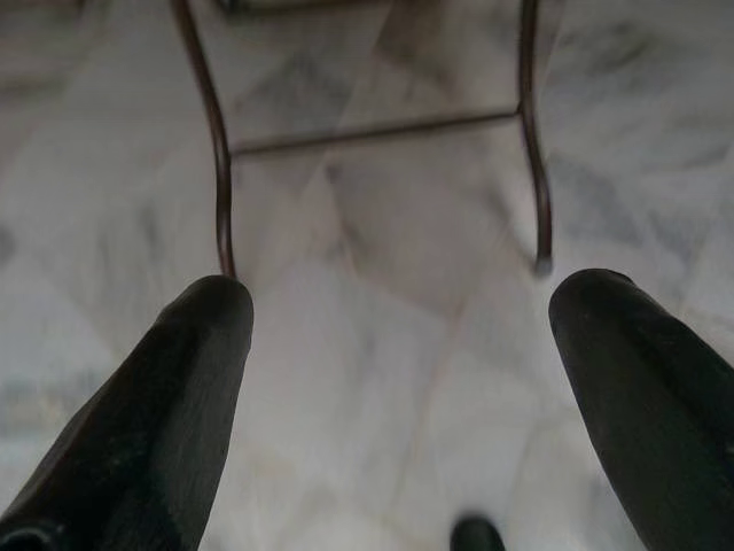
<question>From the camera, how far is point column 692, row 372?
[A] 9.2 cm [B] 6.6 cm</question>
<answer>B</answer>
<question>Could you tell me how far apart point column 692, row 372 and point column 322, row 363 really are?
[A] 113.4 cm [B] 18.7 cm [C] 34.1 cm [D] 62.2 cm</question>
<answer>D</answer>
<question>How far from the camera would you say point column 322, row 363 is?
[A] 66.7 cm [B] 122.7 cm [C] 36.2 cm [D] 19.7 cm</question>
<answer>A</answer>
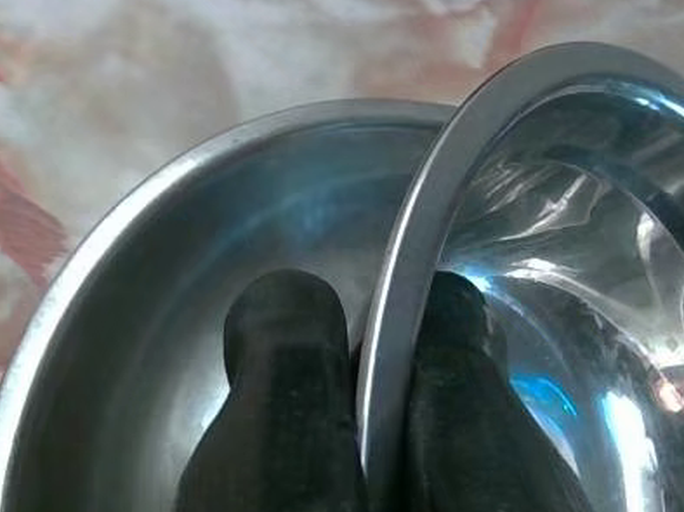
<question>From the camera, how far is the bowl seen at column 611, row 240?
[A] 15.7 cm [B] 8.6 cm</question>
<answer>A</answer>
<question>Could you tell me how far apart the plate seen at column 125, row 309 and the bowl seen at column 611, row 240 really are?
[A] 10.5 cm [B] 5.0 cm</question>
<answer>A</answer>
<question>How far from the camera would you say the plate seen at column 125, row 309 is?
[A] 12.2 cm [B] 6.4 cm [C] 3.3 cm [D] 1.7 cm</question>
<answer>A</answer>
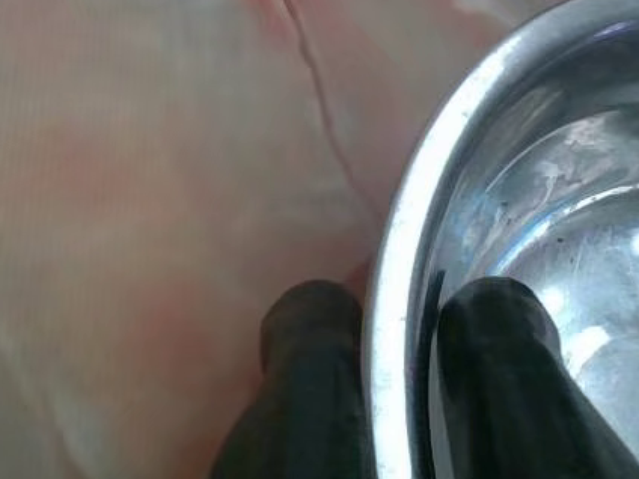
<question>From the camera, how far is point column 146, row 70?
[A] 13.7 cm [B] 26.2 cm</question>
<answer>A</answer>
<question>Could you tell me how far apart point column 398, row 44 and point column 333, row 351 really are?
[A] 5.5 cm [B] 18.3 cm [C] 10.1 cm [D] 3.0 cm</question>
<answer>C</answer>
<question>How far from the camera would you say point column 89, row 410 is?
[A] 5.0 cm [B] 10.7 cm</question>
<answer>B</answer>
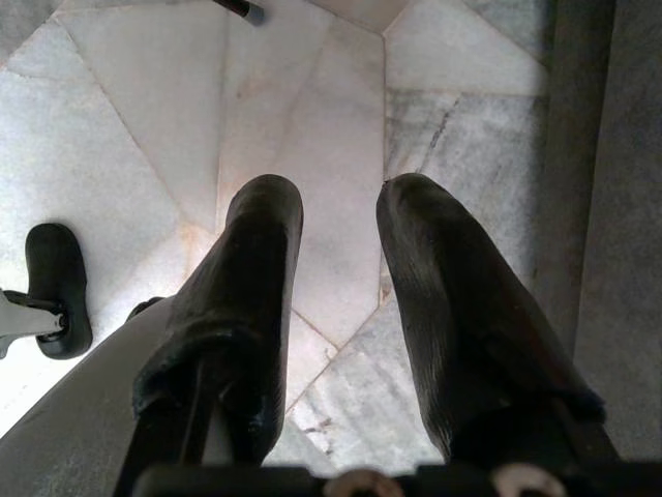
<question>From the camera, how far is the pale marble floor seen at column 156, row 105?
[A] 134.5 cm [B] 28.3 cm [C] 293.3 cm [D] 61.7 cm</question>
<answer>D</answer>
<question>Could you tell me how far apart the pale marble floor seen at column 156, row 105 and point column 71, row 135 really are?
[A] 27.3 cm [B] 58.1 cm [C] 123.6 cm [D] 12.8 cm</question>
<answer>D</answer>
<question>How far from the camera would you say point column 378, row 314 is?
[A] 67.1 cm [B] 282.1 cm [C] 137.6 cm [D] 32.7 cm</question>
<answer>A</answer>
